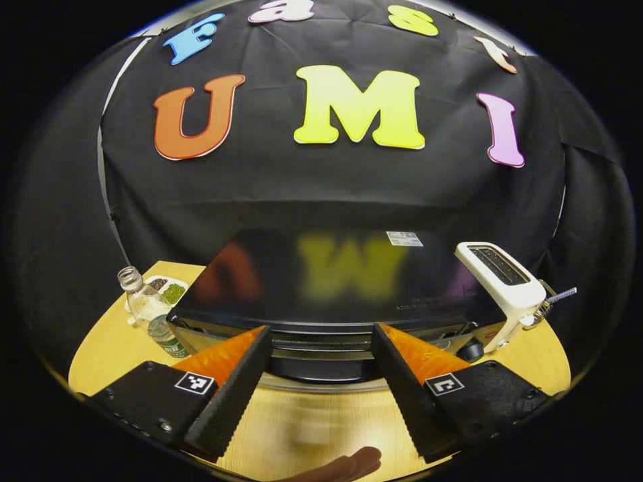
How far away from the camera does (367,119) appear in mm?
433

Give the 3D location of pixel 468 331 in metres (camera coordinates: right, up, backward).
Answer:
(0.124, -0.086, -0.134)

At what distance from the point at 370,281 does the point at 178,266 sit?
1.873ft

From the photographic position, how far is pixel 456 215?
1.665 feet

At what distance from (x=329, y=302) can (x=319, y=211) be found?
0.386 m

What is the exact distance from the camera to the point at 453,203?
0.496m

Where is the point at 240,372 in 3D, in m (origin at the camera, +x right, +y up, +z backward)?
(-0.040, -0.072, -0.080)

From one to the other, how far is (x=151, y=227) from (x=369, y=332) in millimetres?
722

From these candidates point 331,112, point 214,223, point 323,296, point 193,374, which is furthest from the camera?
point 214,223

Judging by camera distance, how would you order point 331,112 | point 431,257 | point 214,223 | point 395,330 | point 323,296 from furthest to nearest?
point 214,223 > point 331,112 > point 431,257 > point 323,296 > point 395,330

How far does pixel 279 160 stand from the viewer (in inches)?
18.90

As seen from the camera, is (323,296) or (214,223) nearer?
(323,296)

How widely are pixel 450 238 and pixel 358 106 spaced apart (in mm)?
476

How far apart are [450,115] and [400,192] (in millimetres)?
304

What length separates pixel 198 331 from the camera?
0.467ft

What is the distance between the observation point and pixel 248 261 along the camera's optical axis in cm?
21.8

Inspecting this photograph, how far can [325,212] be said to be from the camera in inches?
20.59

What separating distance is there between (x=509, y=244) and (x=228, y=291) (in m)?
0.779

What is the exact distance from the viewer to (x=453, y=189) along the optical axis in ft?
1.577

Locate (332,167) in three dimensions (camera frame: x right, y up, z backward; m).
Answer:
(0.026, 0.199, -0.484)

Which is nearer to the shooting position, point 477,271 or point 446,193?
point 477,271

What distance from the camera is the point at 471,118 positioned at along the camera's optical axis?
387 mm

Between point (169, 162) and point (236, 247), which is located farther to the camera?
point (169, 162)
